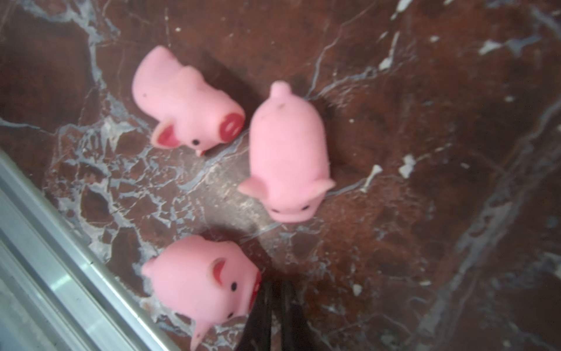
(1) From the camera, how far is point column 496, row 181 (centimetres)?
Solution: Looks like 7.6 cm.
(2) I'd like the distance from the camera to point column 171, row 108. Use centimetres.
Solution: Point column 171, row 108 sits about 7.3 cm away.
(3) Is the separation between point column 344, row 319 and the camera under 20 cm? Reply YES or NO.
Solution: YES
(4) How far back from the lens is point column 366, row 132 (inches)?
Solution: The depth is 3.4 in.
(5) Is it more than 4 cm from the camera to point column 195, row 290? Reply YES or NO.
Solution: YES
